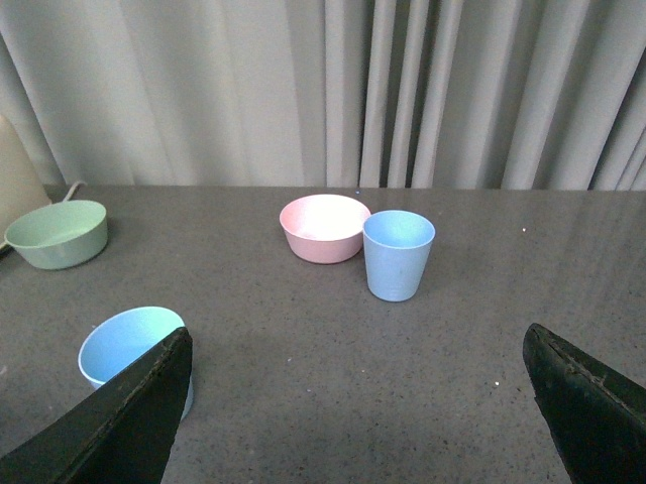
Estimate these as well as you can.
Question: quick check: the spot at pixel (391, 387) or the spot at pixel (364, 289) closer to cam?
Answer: The spot at pixel (391, 387)

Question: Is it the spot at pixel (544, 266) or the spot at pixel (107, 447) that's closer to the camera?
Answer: The spot at pixel (107, 447)

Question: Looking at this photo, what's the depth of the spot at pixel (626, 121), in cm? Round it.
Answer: Roughly 61 cm

